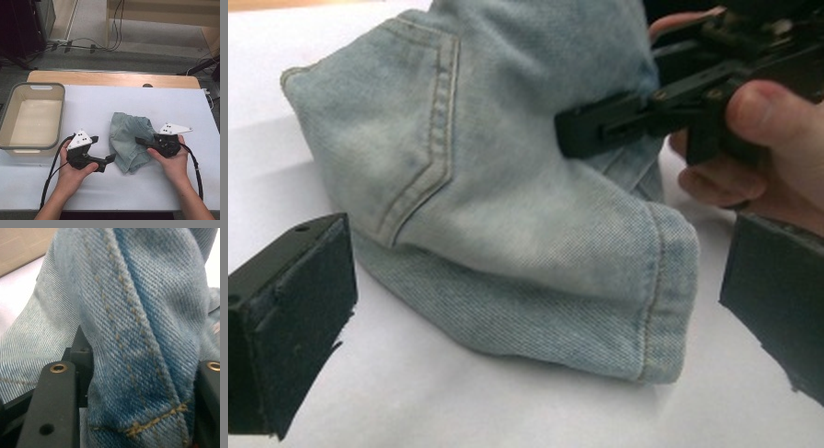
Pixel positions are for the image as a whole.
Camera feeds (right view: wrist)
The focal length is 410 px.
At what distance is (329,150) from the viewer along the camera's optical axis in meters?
0.158

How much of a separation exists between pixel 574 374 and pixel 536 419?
27mm

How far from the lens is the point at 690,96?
0.573ft

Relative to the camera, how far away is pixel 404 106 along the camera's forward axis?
0.154 meters

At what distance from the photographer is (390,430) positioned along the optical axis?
138 millimetres

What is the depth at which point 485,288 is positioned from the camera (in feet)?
0.539

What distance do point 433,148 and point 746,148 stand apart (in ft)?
0.556

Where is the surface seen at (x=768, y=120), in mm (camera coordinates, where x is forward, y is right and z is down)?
(177, 102, -44)

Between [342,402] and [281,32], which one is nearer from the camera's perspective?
[342,402]

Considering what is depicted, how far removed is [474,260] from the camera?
6.07 inches

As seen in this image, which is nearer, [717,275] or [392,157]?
[392,157]

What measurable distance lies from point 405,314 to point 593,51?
0.131 metres

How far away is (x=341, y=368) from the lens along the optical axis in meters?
0.146

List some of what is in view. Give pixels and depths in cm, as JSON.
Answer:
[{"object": "denim", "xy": [502, 196], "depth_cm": 15.5}]

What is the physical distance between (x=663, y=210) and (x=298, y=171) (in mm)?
184

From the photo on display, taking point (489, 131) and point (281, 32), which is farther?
point (281, 32)

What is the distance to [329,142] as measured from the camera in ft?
0.516

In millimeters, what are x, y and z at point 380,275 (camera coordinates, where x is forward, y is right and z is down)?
(173, -64, 22)
